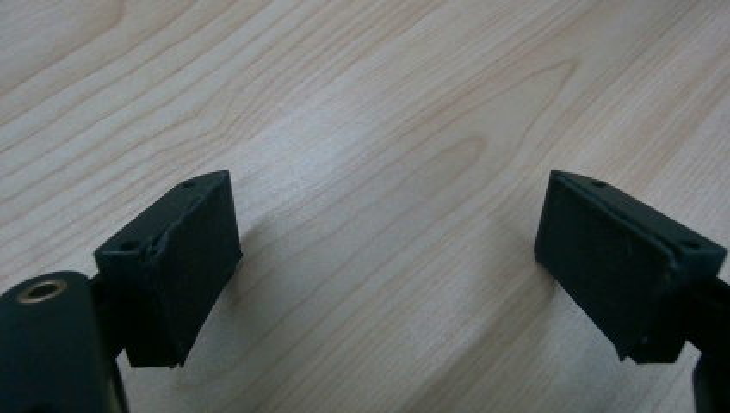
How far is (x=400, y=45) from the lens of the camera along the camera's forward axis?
139 millimetres

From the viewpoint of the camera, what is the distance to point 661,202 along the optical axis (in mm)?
115

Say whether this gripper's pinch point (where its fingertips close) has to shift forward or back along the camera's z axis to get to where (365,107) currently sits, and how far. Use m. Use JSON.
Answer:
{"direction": "forward", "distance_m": 0.020}

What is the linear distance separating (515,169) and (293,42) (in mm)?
92

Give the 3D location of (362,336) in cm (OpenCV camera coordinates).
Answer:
(-0.1, 3.4, 9.9)

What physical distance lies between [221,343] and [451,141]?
91 millimetres

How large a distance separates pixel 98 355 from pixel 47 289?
24 mm

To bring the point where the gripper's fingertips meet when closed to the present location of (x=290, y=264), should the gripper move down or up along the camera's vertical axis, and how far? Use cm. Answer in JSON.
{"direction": "down", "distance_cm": 2.1}

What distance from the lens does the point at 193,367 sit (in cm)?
9.5

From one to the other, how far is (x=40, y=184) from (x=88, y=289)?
7.9 centimetres

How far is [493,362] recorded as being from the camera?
97mm

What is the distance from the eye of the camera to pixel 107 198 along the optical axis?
4.45 inches

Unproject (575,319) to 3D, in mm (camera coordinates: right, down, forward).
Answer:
(57, 31, 101)

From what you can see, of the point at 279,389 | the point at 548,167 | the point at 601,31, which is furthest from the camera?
the point at 601,31

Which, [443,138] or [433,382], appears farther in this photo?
[443,138]

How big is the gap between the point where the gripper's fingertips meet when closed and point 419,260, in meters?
0.02

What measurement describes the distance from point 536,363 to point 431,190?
5.5 centimetres

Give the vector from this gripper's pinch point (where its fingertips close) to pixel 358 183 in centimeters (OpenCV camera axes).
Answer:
(-0.7, -0.3, 0.8)

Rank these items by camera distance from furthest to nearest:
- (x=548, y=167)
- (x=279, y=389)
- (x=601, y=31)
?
(x=601, y=31)
(x=548, y=167)
(x=279, y=389)

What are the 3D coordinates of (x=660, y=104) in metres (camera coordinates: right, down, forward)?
(0.104, -0.036, 0.130)

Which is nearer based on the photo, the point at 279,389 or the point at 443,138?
the point at 279,389

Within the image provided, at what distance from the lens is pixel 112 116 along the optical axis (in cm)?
12.5

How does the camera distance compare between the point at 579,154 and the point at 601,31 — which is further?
the point at 601,31

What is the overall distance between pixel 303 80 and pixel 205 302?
85 millimetres

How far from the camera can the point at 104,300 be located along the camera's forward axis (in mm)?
65

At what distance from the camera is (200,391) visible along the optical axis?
0.09m

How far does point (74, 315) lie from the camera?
57 mm
